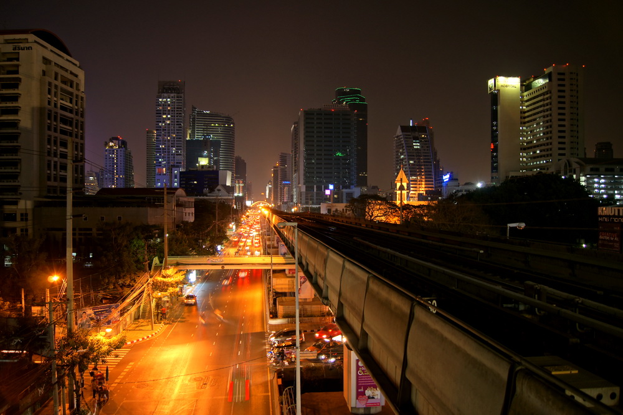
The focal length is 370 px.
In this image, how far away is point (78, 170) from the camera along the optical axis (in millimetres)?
70375

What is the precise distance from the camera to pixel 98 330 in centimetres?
2397

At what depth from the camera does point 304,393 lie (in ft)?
69.6

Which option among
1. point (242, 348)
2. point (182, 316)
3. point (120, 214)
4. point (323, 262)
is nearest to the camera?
point (323, 262)

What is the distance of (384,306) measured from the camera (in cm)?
704

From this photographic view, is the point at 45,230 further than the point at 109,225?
Yes

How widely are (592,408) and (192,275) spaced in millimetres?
56709

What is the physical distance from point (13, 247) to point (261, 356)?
30.4 meters

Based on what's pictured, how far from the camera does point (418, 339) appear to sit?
17.9ft

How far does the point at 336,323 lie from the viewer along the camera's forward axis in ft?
37.1

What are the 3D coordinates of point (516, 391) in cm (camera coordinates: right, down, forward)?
(196, 175, 351)

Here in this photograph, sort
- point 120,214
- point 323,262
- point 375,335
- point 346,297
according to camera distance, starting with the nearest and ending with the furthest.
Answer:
point 375,335 → point 346,297 → point 323,262 → point 120,214

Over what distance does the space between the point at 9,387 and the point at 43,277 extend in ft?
61.2

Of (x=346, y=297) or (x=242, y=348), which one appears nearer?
(x=346, y=297)

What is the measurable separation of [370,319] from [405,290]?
1736mm

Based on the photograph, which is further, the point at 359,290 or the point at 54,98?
the point at 54,98

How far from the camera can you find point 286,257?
1442 inches

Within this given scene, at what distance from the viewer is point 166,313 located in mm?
36594

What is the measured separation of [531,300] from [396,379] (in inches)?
112

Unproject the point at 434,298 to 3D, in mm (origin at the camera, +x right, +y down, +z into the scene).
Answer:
(2442, 1811, 7289)

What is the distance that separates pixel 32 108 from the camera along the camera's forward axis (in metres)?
58.8

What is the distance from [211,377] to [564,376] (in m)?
22.8

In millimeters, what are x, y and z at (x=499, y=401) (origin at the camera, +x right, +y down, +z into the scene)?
(1895, 1951, 3693)
